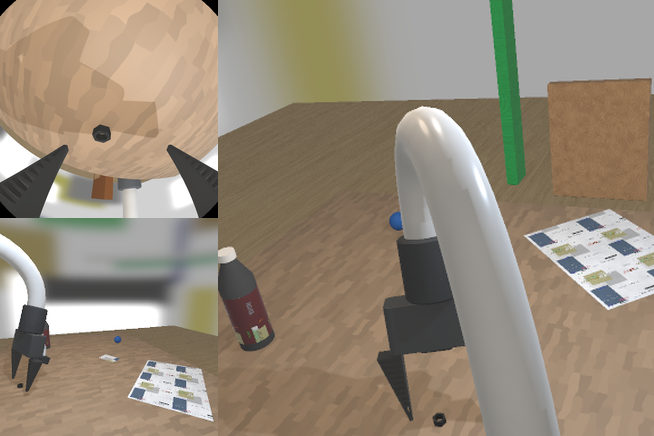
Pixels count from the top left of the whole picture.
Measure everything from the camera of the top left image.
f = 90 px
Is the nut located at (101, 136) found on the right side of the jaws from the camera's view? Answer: no
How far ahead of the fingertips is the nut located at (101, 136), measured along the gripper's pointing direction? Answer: 0.6 in
